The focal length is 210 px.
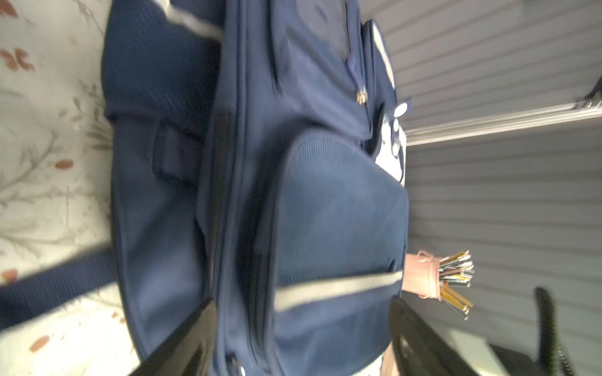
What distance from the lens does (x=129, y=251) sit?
0.125 m

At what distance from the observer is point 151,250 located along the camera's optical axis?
0.129 meters

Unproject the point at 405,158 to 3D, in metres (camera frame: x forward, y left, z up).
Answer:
(0.803, -0.397, 0.107)

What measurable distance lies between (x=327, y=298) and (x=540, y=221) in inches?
27.98

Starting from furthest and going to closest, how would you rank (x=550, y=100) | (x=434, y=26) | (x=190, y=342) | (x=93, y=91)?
(x=550, y=100), (x=434, y=26), (x=93, y=91), (x=190, y=342)

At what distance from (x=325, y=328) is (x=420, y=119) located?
747mm

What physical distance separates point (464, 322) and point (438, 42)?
2.200ft

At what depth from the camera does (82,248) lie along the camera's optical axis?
0.440 ft

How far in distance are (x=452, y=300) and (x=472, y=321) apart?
171 mm

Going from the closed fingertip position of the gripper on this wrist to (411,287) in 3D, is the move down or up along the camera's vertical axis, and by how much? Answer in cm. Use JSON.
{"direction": "down", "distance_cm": 18.5}

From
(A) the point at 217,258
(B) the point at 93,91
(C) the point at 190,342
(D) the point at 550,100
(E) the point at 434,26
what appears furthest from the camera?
(D) the point at 550,100

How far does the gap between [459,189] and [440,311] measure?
352 millimetres

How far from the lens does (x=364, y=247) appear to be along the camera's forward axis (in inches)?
7.59

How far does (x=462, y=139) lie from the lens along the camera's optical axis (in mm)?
700

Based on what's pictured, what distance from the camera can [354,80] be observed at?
214 millimetres

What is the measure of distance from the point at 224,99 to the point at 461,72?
0.628 meters

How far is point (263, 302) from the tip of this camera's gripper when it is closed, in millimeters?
35

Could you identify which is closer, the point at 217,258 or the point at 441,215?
the point at 217,258

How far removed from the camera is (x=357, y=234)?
7.24 inches

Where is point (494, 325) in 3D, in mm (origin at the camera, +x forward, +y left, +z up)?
(545, -499, -332)

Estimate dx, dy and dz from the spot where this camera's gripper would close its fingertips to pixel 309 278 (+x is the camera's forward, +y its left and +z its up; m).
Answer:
(0.054, -0.007, -0.008)

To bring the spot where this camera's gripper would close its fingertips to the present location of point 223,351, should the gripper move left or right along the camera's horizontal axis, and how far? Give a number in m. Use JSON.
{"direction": "left", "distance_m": 0.042}

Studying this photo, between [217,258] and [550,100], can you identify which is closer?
[217,258]

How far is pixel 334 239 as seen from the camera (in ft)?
0.534

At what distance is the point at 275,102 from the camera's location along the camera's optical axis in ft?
0.445

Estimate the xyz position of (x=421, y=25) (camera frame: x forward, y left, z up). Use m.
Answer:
(0.433, -0.246, 0.312)

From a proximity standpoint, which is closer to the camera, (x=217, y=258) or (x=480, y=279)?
(x=217, y=258)
